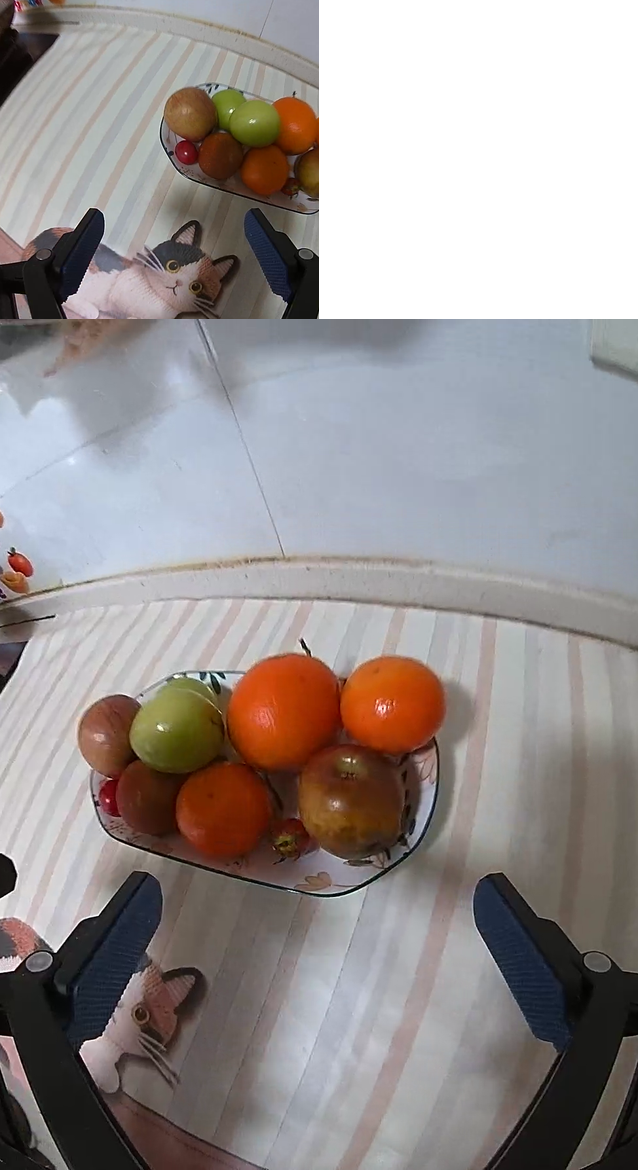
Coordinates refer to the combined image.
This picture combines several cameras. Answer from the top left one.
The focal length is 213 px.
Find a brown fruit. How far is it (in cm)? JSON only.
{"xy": [220, 155], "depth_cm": 22.7}
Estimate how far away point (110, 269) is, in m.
0.223
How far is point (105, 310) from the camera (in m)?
0.199
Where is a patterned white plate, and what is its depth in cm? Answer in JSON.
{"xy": [306, 206], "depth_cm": 23.7}
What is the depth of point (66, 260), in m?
0.070
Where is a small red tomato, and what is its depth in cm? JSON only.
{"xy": [186, 152], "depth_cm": 24.7}
